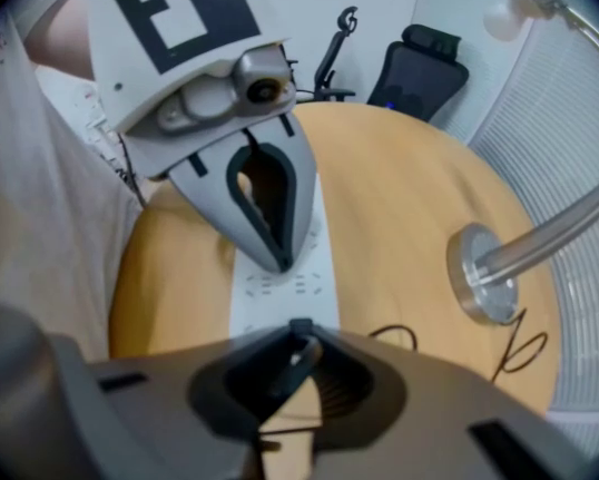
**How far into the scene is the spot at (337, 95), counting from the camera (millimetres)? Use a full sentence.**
From the viewpoint of this photo, the spot at (337, 95) is 821 mm away.

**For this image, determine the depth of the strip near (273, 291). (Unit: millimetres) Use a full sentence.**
The range from the camera to the strip near (273, 291) is 146 mm.

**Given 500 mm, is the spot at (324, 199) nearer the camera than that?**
Yes.

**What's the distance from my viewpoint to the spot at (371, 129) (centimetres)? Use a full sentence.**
Measured from the camera, the spot at (371, 129) is 34.3 cm away.

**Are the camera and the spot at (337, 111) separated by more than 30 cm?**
Yes.

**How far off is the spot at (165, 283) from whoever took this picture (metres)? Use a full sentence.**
Measured from the camera, the spot at (165, 283) is 0.165 m away.

